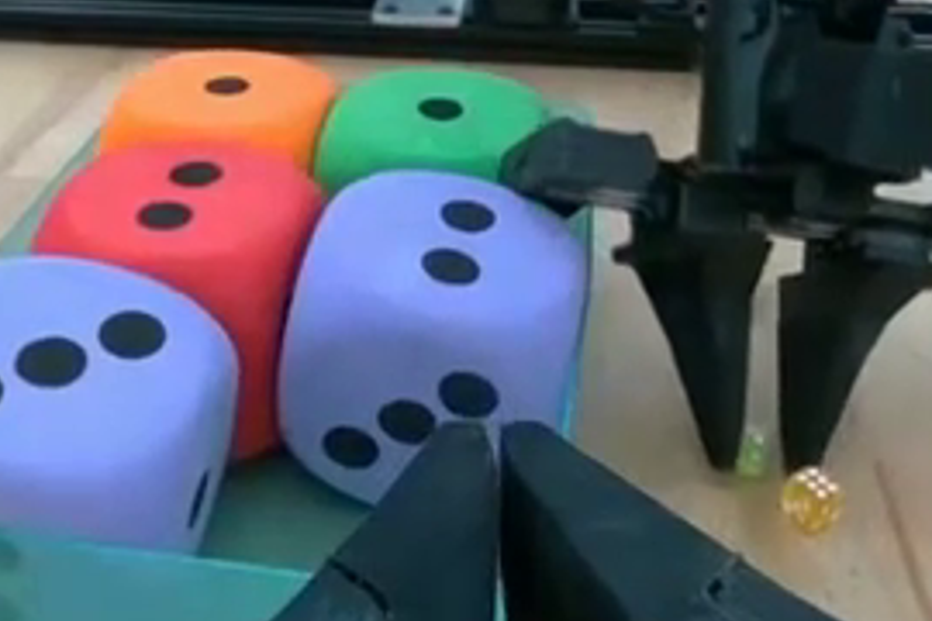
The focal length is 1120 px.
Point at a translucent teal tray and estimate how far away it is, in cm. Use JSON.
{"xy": [112, 615], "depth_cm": 27.0}
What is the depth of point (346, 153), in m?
0.39
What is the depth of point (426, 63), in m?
0.64
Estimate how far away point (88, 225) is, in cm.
33.5
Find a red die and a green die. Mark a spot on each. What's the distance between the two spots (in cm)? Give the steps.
Red die: at (195, 215), depth ≈ 34.0 cm
Green die: at (419, 119), depth ≈ 39.3 cm
Difference in the image plane ≈ 7.8 cm
Depth difference = 39.3 − 34.0 = 5.3 cm
Total distance = √(difference in the image plane² + depth difference²) = √(7.8² + 5.3²) = 9.4 cm
